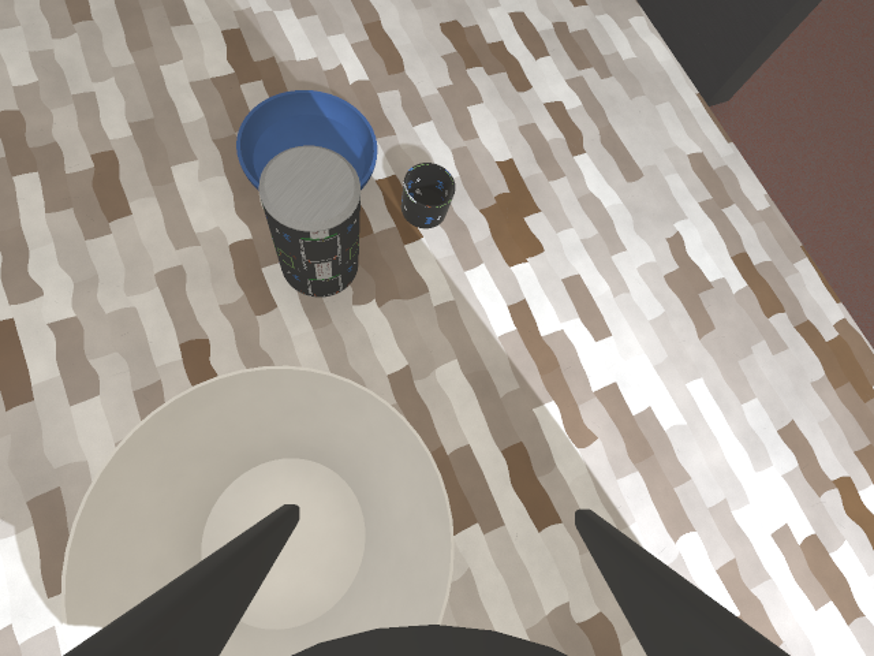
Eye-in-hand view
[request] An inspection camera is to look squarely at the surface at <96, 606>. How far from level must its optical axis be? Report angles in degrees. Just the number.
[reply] 32
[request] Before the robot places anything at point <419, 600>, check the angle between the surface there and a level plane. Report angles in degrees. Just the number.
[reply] 57
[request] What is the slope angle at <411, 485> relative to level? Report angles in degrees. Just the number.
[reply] 57
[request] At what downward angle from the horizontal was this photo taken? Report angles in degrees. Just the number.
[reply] 69
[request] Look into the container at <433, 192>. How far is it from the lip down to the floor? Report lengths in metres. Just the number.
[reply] 0.035
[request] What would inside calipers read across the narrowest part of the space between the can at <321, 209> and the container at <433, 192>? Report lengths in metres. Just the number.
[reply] 0.056
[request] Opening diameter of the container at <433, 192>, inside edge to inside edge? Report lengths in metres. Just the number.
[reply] 0.042
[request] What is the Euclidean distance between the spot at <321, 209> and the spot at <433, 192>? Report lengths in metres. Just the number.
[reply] 0.181
